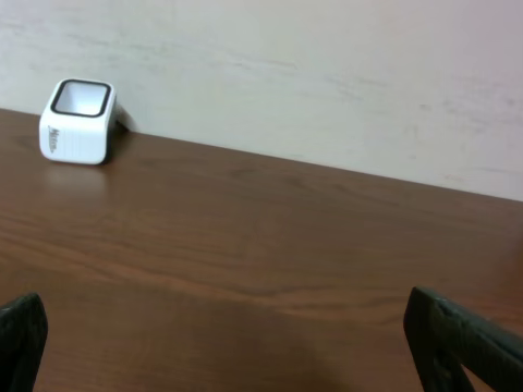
<question>Determine how far the end effector tips are from the white barcode scanner at pixel (77,118). Reply in plain English.</question>
<answer>The fingertips are 43.0 centimeters from the white barcode scanner at pixel (77,118).</answer>
